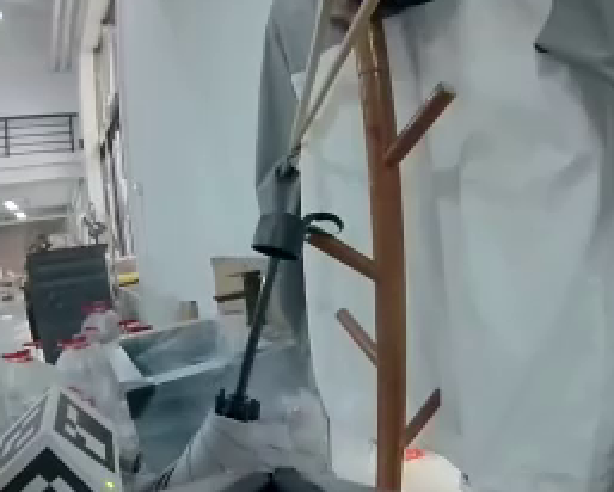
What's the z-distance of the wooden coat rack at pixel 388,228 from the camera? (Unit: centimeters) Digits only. 35.7
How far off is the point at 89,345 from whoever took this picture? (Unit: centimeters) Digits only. 140.9
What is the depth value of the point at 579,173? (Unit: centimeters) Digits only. 21.1
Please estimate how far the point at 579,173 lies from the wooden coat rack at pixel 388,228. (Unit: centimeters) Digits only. 17.9
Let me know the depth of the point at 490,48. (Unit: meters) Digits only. 0.285
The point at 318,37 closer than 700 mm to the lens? Yes
